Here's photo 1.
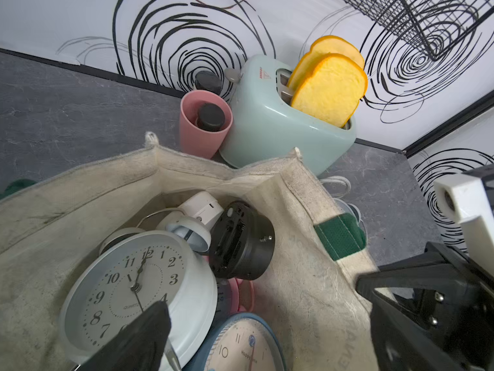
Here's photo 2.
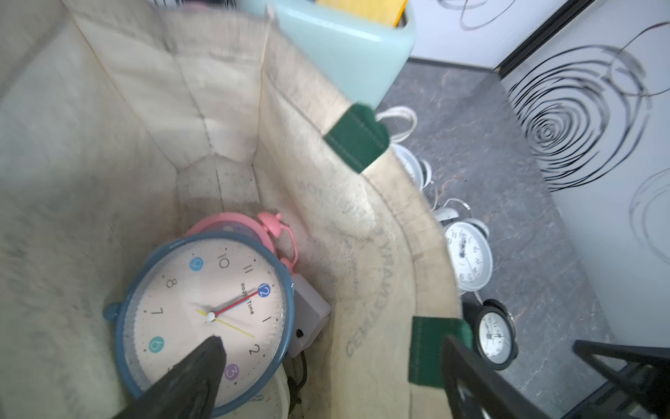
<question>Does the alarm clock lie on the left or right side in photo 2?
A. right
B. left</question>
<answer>A. right</answer>
